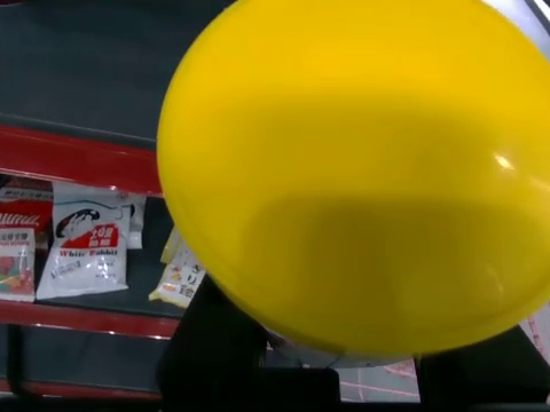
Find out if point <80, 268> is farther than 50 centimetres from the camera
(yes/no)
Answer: Yes.
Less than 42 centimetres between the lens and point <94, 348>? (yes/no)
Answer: No.
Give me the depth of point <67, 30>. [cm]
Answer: I'd estimate 39.3 centimetres.
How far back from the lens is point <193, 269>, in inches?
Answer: 26.4 inches or so.
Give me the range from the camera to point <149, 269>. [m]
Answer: It's about 0.685 metres away.
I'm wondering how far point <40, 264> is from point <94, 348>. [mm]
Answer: Around 397 millimetres, point to point.
